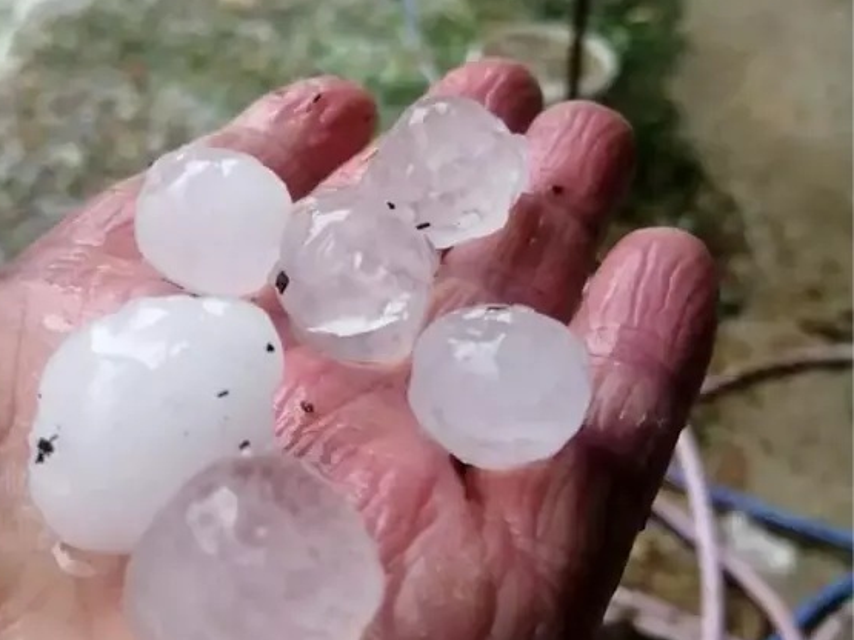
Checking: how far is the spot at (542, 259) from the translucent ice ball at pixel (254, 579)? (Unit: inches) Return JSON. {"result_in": 3.7}
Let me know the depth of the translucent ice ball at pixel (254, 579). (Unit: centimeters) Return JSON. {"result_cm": 28.7}
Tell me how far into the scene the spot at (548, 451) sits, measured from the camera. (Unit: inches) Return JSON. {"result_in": 12.4}
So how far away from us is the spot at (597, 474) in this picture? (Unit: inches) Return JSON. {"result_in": 12.6}
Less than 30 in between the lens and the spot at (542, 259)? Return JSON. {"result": true}
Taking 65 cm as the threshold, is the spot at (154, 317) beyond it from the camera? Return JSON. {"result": false}
